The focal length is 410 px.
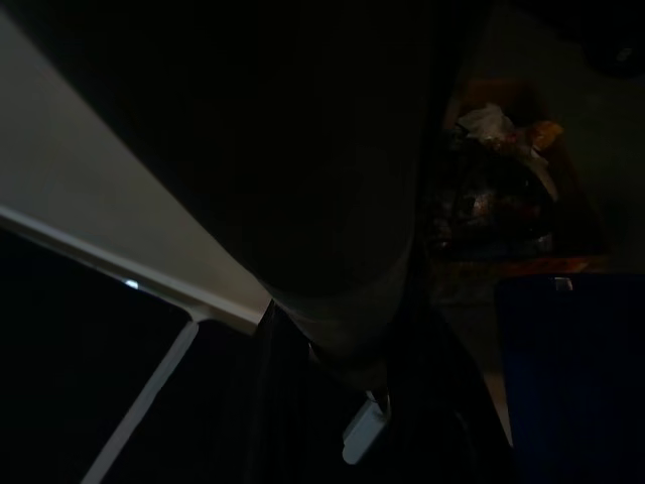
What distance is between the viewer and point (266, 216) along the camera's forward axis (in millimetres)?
62

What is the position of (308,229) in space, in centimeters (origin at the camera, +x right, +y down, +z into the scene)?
(-0.3, -0.2, 6.5)

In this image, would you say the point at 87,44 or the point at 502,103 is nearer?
the point at 87,44

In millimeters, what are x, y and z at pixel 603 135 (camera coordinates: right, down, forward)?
(639, -242, 941)

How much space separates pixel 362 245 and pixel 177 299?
0.87 metres

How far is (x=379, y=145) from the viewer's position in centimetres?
5.8

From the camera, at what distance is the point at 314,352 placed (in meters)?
0.09

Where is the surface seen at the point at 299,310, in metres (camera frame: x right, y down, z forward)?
(-0.005, 0.012, 0.070)

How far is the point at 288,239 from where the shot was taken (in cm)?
6.7

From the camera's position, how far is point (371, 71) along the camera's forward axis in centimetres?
5.2

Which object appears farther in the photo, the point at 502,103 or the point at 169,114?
the point at 502,103

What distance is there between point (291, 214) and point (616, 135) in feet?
3.71

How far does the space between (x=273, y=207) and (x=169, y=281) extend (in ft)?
2.94

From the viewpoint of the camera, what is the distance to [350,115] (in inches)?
2.13

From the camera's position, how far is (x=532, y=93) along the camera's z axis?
2.811ft

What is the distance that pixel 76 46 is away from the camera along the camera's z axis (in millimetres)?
47

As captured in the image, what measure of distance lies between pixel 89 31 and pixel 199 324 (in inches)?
33.45

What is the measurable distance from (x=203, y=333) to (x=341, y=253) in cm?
81.8

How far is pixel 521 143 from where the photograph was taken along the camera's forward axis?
81.3 centimetres

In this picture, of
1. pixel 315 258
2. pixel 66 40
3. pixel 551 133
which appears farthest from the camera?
pixel 551 133

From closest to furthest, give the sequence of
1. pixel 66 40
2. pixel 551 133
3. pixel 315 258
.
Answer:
pixel 66 40 → pixel 315 258 → pixel 551 133

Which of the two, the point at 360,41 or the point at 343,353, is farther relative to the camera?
the point at 343,353
